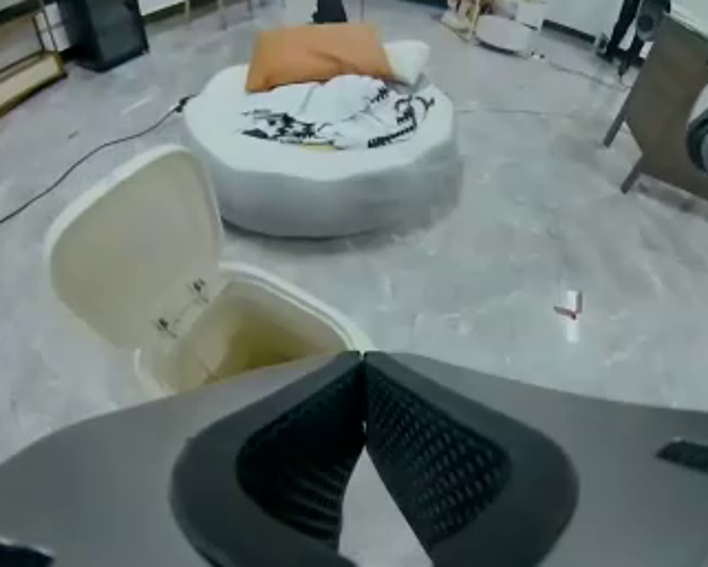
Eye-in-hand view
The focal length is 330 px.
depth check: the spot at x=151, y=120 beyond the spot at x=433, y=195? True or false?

true

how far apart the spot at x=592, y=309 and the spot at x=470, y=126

About 39.2 inches apart.

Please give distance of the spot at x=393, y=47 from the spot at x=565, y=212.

About 37.8 inches apart.

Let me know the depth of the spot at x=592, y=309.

Looks like 36.5 inches.

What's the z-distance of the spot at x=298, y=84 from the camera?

Looks like 38.8 inches.

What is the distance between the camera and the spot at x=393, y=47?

I'd estimate 42.6 inches.

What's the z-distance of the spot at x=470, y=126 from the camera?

55.7 inches, roughly.

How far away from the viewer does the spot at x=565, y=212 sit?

Around 45.2 inches.

